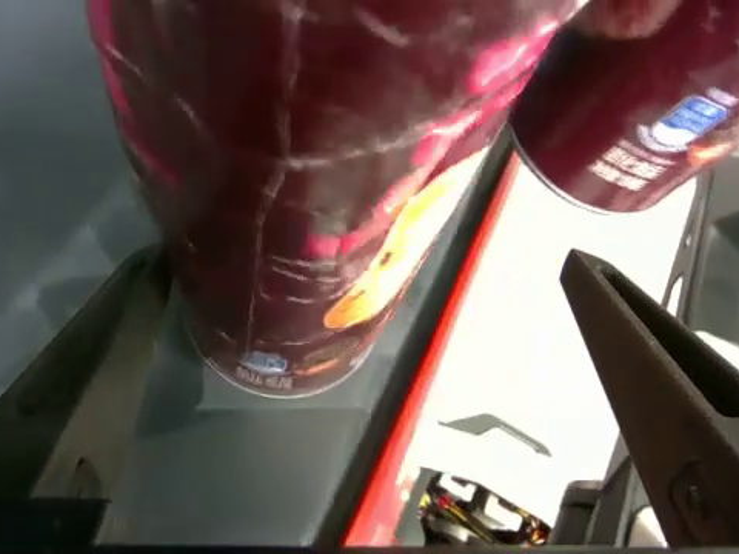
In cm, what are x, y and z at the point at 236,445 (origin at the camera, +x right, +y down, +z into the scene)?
(-3.8, 4.8, 14.3)

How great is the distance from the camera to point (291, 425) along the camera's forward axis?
148mm

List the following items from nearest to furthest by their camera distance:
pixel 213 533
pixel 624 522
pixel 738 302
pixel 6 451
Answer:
1. pixel 6 451
2. pixel 213 533
3. pixel 624 522
4. pixel 738 302

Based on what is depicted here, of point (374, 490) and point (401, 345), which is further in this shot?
point (401, 345)

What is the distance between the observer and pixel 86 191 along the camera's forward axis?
0.552 ft

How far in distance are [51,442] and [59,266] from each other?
0.11 m

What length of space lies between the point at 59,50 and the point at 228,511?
0.601 feet

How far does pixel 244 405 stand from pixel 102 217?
0.263ft

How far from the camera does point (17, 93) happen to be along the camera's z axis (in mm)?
180

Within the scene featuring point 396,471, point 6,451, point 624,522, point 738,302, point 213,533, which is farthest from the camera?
point 738,302

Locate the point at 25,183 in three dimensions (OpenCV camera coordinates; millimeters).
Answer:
(-116, -31, 165)

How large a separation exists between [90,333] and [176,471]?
66mm

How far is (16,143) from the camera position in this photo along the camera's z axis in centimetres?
17.0

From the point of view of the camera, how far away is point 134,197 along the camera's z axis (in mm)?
172

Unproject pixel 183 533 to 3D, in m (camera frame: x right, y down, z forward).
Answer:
(-0.049, 0.068, 0.131)

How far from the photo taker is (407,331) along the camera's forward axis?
17.1cm

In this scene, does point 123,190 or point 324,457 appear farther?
point 123,190

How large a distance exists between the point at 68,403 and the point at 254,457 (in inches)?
3.04

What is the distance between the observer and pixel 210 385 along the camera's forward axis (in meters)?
0.15

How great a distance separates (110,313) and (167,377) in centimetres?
6.0

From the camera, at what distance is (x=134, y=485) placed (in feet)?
0.43

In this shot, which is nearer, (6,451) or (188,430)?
(6,451)

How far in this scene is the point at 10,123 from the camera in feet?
0.57
